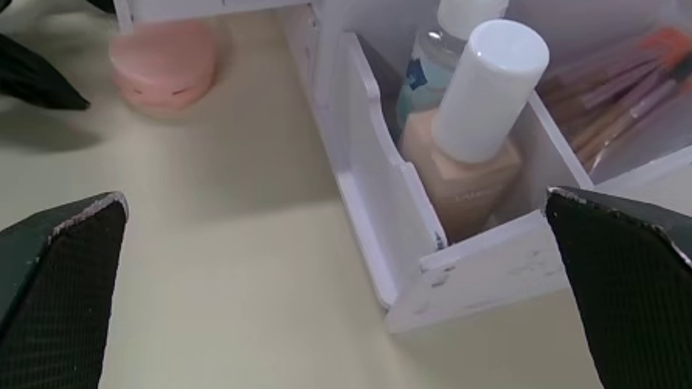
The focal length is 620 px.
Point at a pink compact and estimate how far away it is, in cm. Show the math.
Pixel: (163, 62)
Endpoints: (113, 76), (214, 61)
Size in the image = sqrt((214 - 113)**2 + (76 - 61)**2) = 102 px
Real size ~ 5.1 cm
Distance = focal length * real size / size in the image = 620 * 5.1 / 102 = 31.0 cm
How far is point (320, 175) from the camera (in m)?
0.300
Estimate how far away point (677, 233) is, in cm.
7.3
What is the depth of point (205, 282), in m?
0.266
